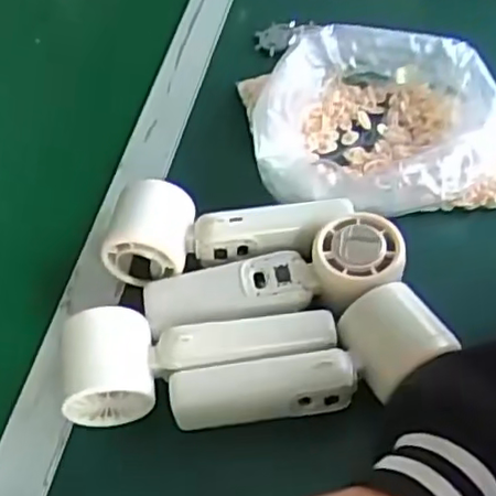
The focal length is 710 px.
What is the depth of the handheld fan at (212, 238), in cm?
48.6
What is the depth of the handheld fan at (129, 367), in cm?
43.4
